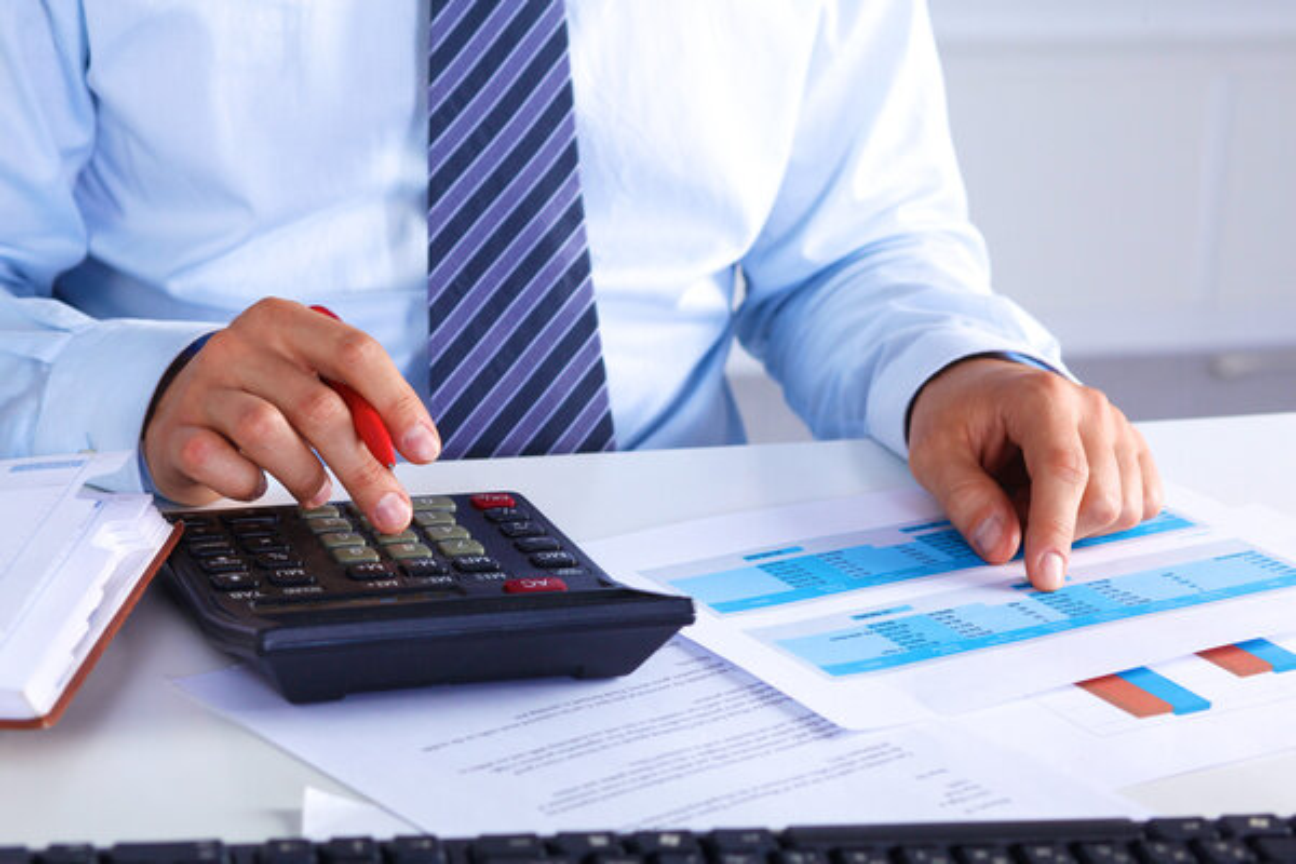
depth from camera for the red pen seen at (363,415)
Measure in m. A rough figure will do. Leave out the unit.
0.78
Tell me how far into the scene the surface at (646,314) sits, measured from the camera. Measure in m. A rough figure will do. Leave out the unit.
1.10
Ranking the surface at (554,428) and the printed document seen at (642,757) by distance from the camera, which comes out farther?
surface at (554,428)
delta depth the surface at (906,510) vs the black calculator seen at (409,597) in m? A rough figure will do. Leave out the unit.
0.17
I want to know how far the shirt cuff seen at (927,368) is from the camera. Measure in m. A rough figure will do. Leave out the unit.
0.97
Estimate how far from the lens the surface at (454,29) is. Measure in m. A rough figure will do. Leave out the unit.
0.97
Between the shirt cuff seen at (927,368) and the surface at (554,428), how far is it in m? A rough figure will do. Leave out the unit.
0.17
